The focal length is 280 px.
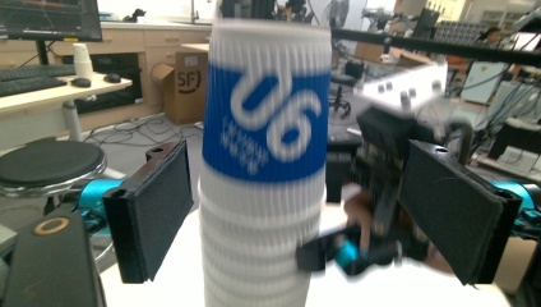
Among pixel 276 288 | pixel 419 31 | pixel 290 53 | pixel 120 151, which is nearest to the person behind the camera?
pixel 290 53

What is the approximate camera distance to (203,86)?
262.4cm

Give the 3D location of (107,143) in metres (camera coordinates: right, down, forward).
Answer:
(-1.274, -0.074, 2.156)

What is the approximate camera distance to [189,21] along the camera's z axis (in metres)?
3.104

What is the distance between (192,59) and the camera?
2.445 metres

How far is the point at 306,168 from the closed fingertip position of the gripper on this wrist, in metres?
0.029

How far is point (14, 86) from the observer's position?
3.805 feet

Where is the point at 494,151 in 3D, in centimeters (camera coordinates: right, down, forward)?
(194.7, -1.6, 238.9)

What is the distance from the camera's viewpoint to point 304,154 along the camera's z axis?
137mm

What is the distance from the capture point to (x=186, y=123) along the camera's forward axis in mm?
2672

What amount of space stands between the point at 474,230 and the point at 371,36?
1106 mm

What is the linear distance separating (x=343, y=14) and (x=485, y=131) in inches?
106.66

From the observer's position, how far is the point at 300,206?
14.5 cm

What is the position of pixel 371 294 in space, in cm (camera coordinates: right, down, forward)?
(16.6, 23.1, 45.0)

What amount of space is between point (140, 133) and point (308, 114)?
253.3 centimetres

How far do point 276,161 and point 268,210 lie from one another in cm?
2.6

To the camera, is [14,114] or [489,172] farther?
[489,172]

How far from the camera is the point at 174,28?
8.706ft

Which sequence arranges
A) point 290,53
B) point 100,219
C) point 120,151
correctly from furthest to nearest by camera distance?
point 120,151, point 290,53, point 100,219

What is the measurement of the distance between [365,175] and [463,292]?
0.422 m

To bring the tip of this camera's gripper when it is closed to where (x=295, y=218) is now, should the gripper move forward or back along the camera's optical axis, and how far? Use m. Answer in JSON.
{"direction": "forward", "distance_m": 0.032}

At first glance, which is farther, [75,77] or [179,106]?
[179,106]

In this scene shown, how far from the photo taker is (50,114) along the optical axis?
1.585 metres

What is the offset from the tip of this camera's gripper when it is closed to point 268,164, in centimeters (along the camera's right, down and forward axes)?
(-1.1, -0.2, 1.9)

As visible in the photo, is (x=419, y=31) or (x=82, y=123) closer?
(x=82, y=123)

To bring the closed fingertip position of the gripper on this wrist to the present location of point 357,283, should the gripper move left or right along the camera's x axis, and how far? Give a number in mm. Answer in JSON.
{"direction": "right", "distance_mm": 139}

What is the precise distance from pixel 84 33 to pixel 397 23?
15.483 ft
